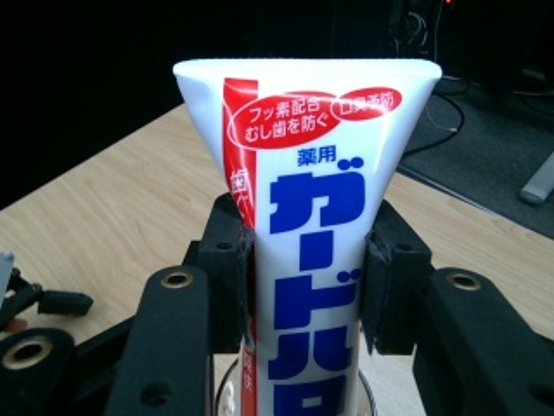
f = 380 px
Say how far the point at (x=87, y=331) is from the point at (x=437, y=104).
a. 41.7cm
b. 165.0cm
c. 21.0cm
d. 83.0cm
b.
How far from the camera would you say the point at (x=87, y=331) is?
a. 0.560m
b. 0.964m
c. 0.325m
c.
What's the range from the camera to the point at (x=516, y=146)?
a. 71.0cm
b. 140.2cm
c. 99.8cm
b.
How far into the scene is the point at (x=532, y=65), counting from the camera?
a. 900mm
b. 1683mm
b.
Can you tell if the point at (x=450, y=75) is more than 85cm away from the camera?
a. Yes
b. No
a.
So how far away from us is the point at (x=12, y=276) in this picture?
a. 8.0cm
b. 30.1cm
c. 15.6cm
b.
